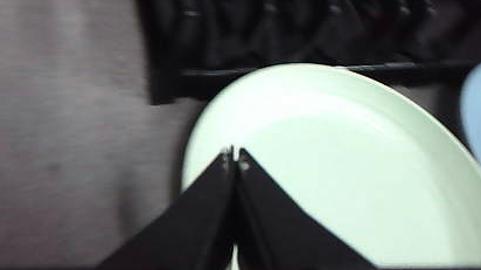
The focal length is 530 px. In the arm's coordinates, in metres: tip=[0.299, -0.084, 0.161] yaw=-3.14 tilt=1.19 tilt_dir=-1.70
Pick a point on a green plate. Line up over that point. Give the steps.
Green plate: at (354, 188)
Where the gripper would land: below the picture
Gap right in the picture ≈ 0.126 m
Gap up in the picture ≈ 0.109 m
Picture right, in the arm's axes = (cos(yaw), sin(yaw)) = (cos(-3.14), sin(-3.14)) = (-1.000, -0.002)
Picture up, in the arm's axes = (-sin(yaw), cos(yaw)) = (0.002, -1.000)
Move = gap right · picture right + gap up · picture up = 0.126 · (-1.000, -0.002) + 0.109 · (0.002, -1.000) = (-0.126, -0.109) m
Goal = tip + move = (0.299, -0.084) + (-0.126, -0.109) = (0.173, -0.193) m
Distance to move = √((-0.126)² + (-0.109)²) = 0.167 m
Already lined up (within 0.02 m)? 0.167 ≥ 0.02, so no
